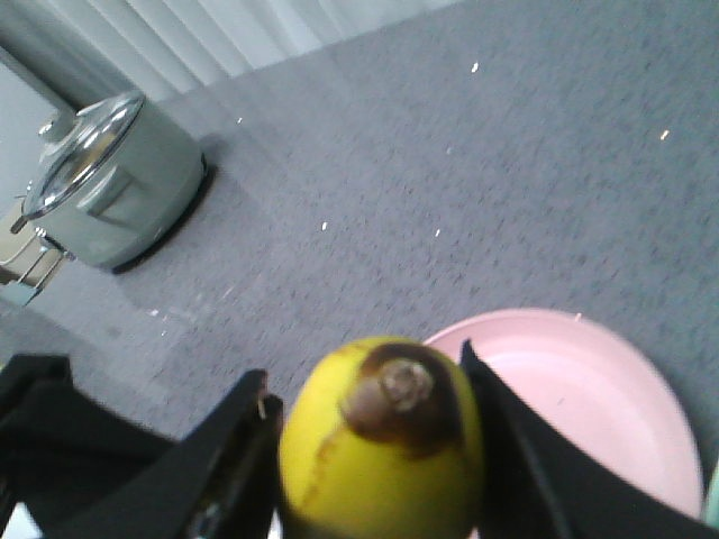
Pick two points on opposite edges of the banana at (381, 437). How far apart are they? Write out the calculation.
Real size ≈ 3.1 cm
Edges: (281, 437), (480, 437)
Apparent size = 480 - 281 = 199 px
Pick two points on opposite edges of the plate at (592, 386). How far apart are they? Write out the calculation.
Real size ≈ 13.8 cm
Edges: (485, 314), (699, 461)
Apparent size = sqrt((699 - 485)^2 + (461 - 314)^2) = 260 px
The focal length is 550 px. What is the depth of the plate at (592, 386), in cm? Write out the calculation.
Depth = focal length * real size / apparent size = 550 * 13.8 / 260 = 29.2 cm
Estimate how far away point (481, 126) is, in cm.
52.2
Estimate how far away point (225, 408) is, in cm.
9.1
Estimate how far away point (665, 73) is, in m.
0.423
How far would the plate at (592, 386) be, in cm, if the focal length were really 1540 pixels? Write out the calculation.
Depth = focal length * real size / apparent size = 1540 * 13.8 / 260 = 81.7 cm
